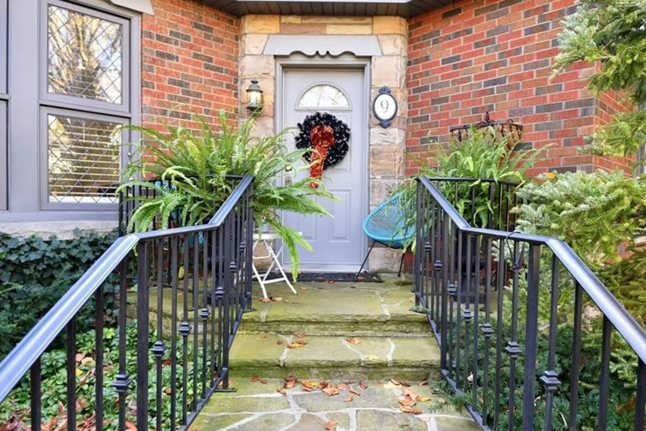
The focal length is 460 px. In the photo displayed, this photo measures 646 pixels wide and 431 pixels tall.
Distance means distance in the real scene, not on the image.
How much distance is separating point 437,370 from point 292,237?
3.98ft

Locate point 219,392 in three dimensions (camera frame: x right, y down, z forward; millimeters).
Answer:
(-489, 836, 2155)

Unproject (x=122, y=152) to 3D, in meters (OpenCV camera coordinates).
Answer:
(-1.70, -0.53, 3.97)

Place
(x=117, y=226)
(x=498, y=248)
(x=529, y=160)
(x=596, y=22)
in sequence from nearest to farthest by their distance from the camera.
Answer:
1. (x=596, y=22)
2. (x=498, y=248)
3. (x=529, y=160)
4. (x=117, y=226)

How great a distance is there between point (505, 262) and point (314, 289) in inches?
56.8

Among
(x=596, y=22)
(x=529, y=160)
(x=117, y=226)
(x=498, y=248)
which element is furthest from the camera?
(x=117, y=226)

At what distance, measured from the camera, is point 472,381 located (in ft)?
6.44

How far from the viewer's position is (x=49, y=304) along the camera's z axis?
335 cm

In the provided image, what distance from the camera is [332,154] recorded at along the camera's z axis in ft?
14.4

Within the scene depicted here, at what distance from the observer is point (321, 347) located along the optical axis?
2.44 meters

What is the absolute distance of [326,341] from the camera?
8.31 feet

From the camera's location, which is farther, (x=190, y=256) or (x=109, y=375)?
(x=190, y=256)

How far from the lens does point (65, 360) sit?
307 centimetres

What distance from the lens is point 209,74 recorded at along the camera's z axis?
4.37 metres

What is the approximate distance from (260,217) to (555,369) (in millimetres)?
1972

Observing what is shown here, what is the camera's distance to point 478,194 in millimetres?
3084

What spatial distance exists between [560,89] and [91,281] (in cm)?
356

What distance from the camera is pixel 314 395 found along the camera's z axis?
2.14 meters

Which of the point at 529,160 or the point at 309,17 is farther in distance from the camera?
the point at 309,17

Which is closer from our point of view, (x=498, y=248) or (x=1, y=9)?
(x=498, y=248)

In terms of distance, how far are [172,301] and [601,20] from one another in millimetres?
2097

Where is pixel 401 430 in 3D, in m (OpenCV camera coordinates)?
(0.32, 0.87, 1.82)

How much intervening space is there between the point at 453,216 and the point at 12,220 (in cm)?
317
